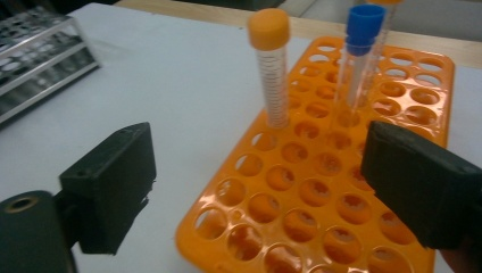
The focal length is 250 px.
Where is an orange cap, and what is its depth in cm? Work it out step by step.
Position in the image: (268, 23)
Opposite edges: (248, 31), (288, 27)
Size in pixels = sqrt((288 - 248)^2 + (31 - 27)^2) = 40 px
Real size: about 1.9 cm
Depth = focal length * real size / size in pixels = 250 * 1.9 / 40 = 11.9 cm
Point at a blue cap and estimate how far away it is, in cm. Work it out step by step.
Position in the image: (367, 14)
Opposite edges: (347, 25), (378, 33)
Size in pixels = sqrt((378 - 347)^2 + (33 - 25)^2) = 32 px
Real size: about 1.5 cm
Depth = focal length * real size / size in pixels = 250 * 1.5 / 32 = 11.7 cm
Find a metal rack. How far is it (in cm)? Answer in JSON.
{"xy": [47, 57], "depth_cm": 31.0}
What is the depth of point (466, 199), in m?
0.061
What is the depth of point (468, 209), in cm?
6.2
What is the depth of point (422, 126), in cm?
16.8
